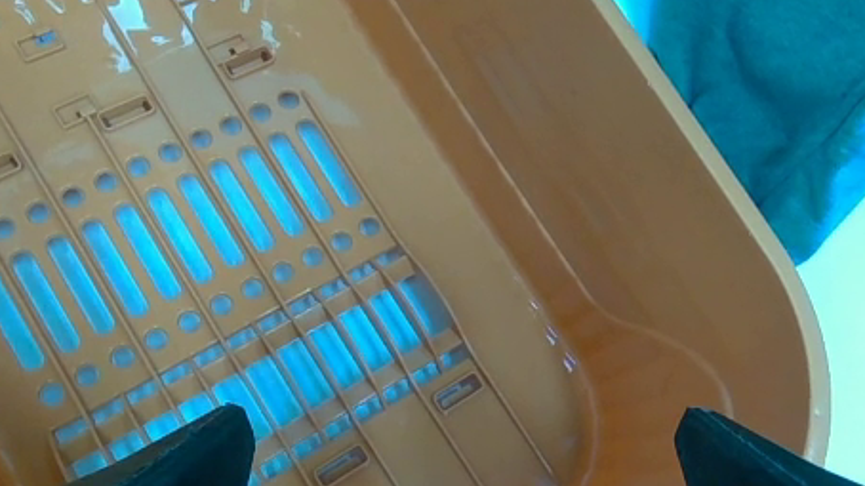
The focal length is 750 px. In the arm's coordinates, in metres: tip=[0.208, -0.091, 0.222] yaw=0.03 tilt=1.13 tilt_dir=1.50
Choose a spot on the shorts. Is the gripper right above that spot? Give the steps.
Shorts: pixel (856, 18)
Where the gripper would land: (373, 479)
Error right in the picture ≈ 0.215 m
Error up in the picture ≈ 0.222 m
Picture right, in the arm's axes = (cos(yaw), sin(yaw)) = (cos(0.03), sin(0.03)) = (1.000, 0.030)
Picture up, in the arm's axes = (-sin(yaw), cos(yaw)) = (-0.030, 1.000)
Move = error right × picture right + error up × picture up = 0.215 × (1.000, 0.030) + 0.222 × (-0.030, 1.000) = (0.208, 0.228) m
New position = tip + move = (0.208, -0.091) + (0.208, 0.228) = (0.416, 0.137) m
Length of the move = √(0.208² + 0.228²) = 0.309 m
Lined up (within 0.02 m)? 0.309 ≥ 0.02, so no
